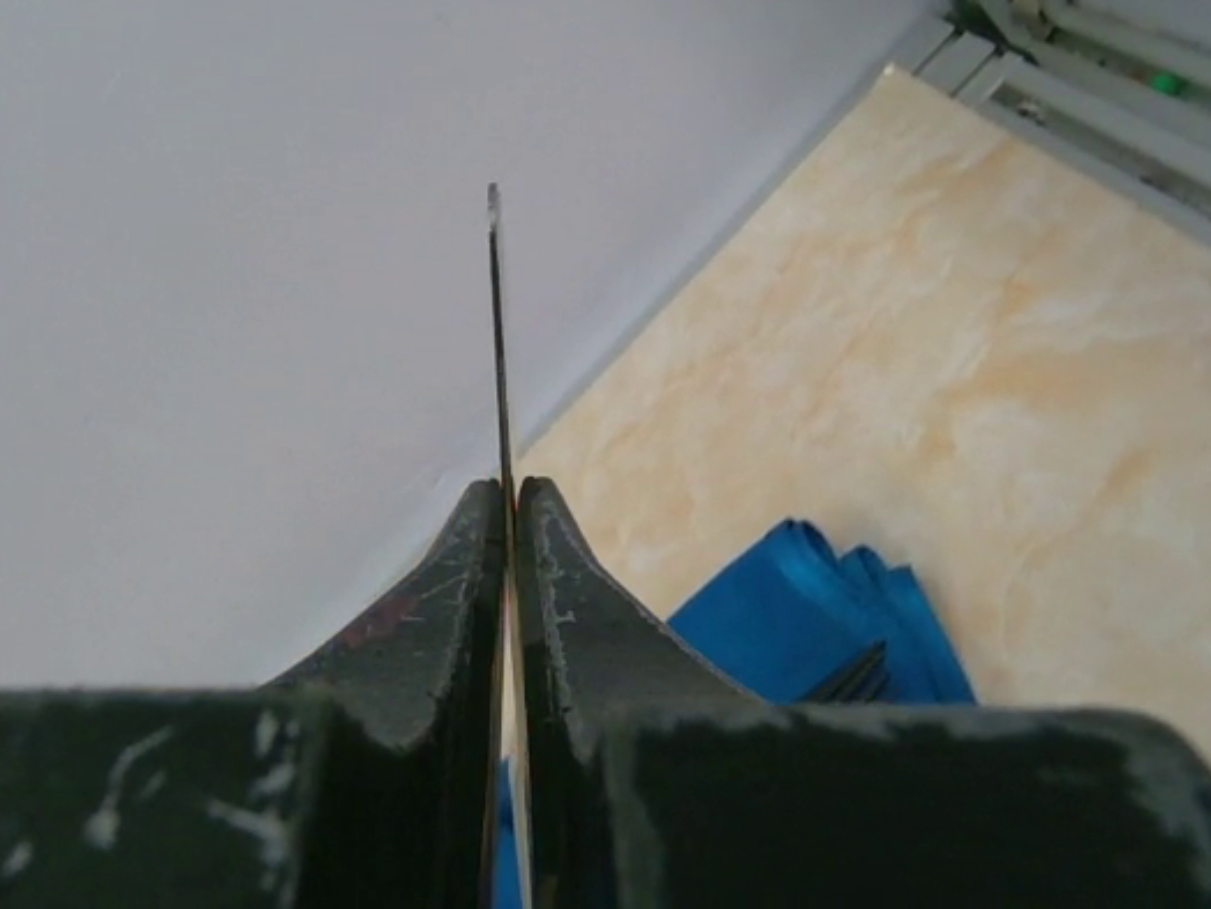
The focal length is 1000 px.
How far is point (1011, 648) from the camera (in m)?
0.26
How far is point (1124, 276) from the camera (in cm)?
28.9
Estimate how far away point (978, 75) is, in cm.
39.1
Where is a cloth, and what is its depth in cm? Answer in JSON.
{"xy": [798, 607], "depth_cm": 28.2}
